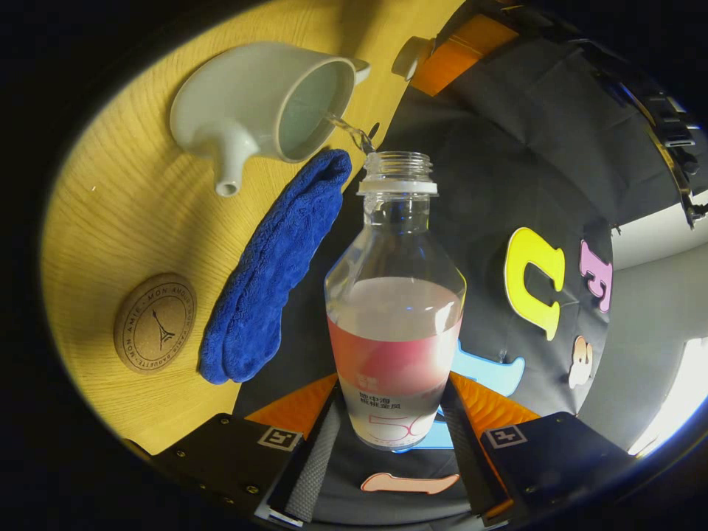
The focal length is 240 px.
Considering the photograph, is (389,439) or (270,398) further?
(270,398)

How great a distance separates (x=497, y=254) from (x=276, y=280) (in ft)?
1.915

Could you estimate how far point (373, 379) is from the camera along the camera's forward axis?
0.080 m

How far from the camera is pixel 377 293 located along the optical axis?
0.076m

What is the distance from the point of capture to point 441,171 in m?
0.518

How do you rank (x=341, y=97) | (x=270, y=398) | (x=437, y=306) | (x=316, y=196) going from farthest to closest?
(x=270, y=398) → (x=316, y=196) → (x=341, y=97) → (x=437, y=306)

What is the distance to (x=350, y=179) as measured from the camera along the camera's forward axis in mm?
544

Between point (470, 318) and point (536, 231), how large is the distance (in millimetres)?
375

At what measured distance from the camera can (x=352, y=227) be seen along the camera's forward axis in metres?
0.556

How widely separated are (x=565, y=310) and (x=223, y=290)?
0.966 metres

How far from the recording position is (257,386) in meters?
0.404

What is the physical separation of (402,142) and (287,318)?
0.529 metres

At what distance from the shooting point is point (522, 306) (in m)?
0.548

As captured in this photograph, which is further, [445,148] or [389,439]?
[445,148]

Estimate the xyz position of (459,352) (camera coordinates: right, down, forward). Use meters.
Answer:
(0.242, 0.234, 0.479)

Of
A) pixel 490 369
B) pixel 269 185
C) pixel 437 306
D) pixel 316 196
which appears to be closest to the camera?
pixel 437 306

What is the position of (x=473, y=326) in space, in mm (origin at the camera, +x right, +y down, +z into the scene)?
(287, 170, 508)

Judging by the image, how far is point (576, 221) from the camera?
524 mm

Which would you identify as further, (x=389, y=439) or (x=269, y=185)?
(x=269, y=185)

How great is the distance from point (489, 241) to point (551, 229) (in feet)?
0.818

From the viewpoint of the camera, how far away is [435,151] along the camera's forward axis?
50.3cm

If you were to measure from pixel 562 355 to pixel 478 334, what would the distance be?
17.74 inches

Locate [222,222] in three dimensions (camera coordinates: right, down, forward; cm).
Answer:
(-10.9, -4.0, 17.0)
